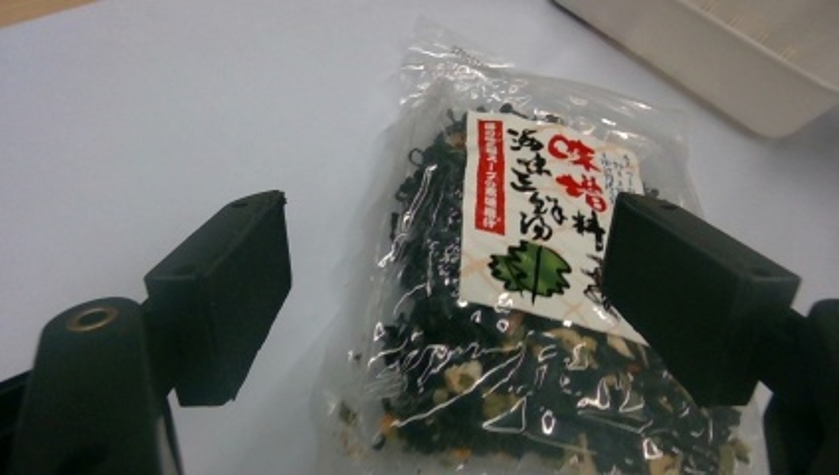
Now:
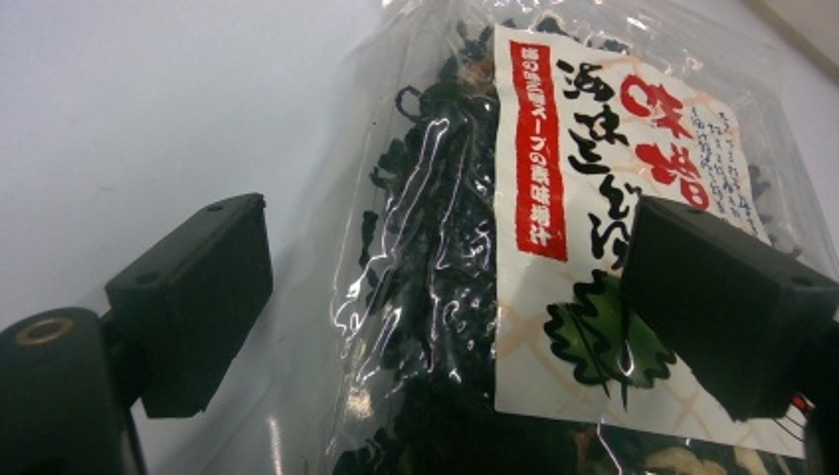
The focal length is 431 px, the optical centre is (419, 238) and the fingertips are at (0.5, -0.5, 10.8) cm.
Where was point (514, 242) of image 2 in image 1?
[473, 225]
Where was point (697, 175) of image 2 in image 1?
[600, 192]
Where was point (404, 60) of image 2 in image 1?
[413, 134]
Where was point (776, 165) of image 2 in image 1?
[670, 187]
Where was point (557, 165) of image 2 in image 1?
[502, 187]
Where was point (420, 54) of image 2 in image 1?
[422, 130]
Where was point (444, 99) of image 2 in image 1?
[435, 154]
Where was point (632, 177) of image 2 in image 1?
[552, 193]
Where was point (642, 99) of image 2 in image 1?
[563, 149]
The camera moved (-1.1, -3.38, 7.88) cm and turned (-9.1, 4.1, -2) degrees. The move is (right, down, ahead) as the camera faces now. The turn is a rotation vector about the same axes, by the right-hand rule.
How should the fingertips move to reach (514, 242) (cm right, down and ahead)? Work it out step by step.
Same point in image 1: (473, 225)
Lens distortion: small
Corrected for the turn = (473, 225) rotated by (9.1, -4.1, 2) degrees = (444, 157)
Shift in y = 157 - 242 = -85 px
Pixels from centre = 157 - 238 = -81 px
Depth = (focal length * move down - pixels from centre * move ahead) / shift = (431 * (-3.38) - (-81) * 7.88) / (-85) = (-1456.78 - (-638.28)) / (-85) = -818.5 / (-85) = 9.6 cm
Right of the camera = (x - centre x) * depth / focal length = (514 - 419) * 9.6 / 431 = 2.1 cm
Down from the camera = (y - centre y) * depth / focal length = (242 - 238) * 9.6 / 431 = 0.1 cm
From the fingertips = (right, down, depth) - fingertips = (2.1, 0.1, 9.6) - (0.5, -0.5, 10.8) = (1.6, 0.6, -1.2) cm
Between the fingers? yes
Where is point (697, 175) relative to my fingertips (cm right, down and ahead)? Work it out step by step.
Same point in image 1: (600, 192)
Lens distortion: small
Corrected for the turn = (600, 192) rotated by (9.1, -4.1, 2) degrees = (572, 129)
Shift in x = 572 - 697 = -125 px
Pixels from centre = 572 - 419 = 153 px
Depth = (focal length * move right - pixels from centre * move ahead) / shift = (431 * (-1.1) - 153 * 7.88) / (-125) = (-474.1 - 1205.64) / (-125) = -1679.74 / (-125) = 13.4 cm
Right of the camera = (x - centre x) * depth / focal length = (697 - 419) * 13.4 / 431 = 8.6 cm
Down from the camera = (y - centre y) * depth / focal length = (175 - 238) * 13.4 / 431 = -2.0 cm
From the fingertips = (right, down, depth) - fingertips = (8.6, -2.0, 13.4) - (0.5, -0.5, 10.8) = (8.1, -1.5, 2.6) cm
Between the fingers? no
